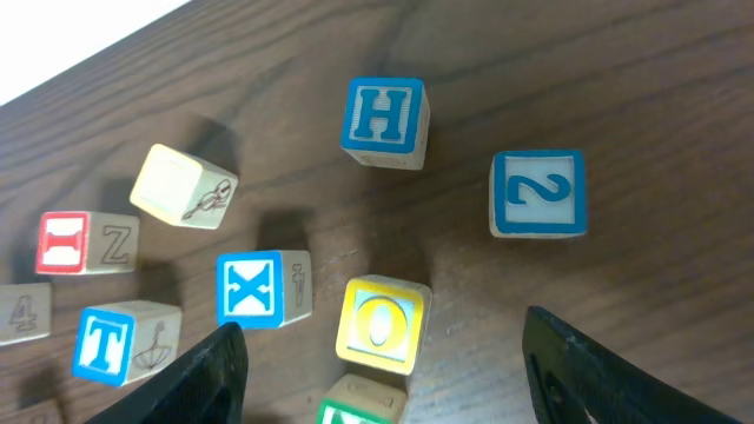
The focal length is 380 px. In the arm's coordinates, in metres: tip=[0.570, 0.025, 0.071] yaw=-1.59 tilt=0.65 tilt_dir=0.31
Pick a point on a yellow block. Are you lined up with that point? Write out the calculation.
Yellow block: at (385, 302)
Spot straight below the gripper: (405, 327)
Gap right in the image ≈ -0.007 m
Gap up in the image ≈ 0.009 m
Image right, in the arm's axes = (cos(yaw), sin(yaw)) = (cos(-1.59), sin(-1.59)) = (-0.019, -1.000)
Image up, in the arm's axes = (-sin(yaw), cos(yaw)) = (1.000, -0.019)
Move = gap right × image right + gap up × image up = -0.007 × (-0.019, -1.000) + 0.009 × (1.000, -0.019) = (0.009, 0.007) m
New position = tip + move = (0.570, 0.025) + (0.009, 0.007) = (0.579, 0.032) m
Length of the move = √(0.009² + 0.007²) = 0.011 m
Lined up (within 0.02 m)? 0.011 < 0.02, so yes
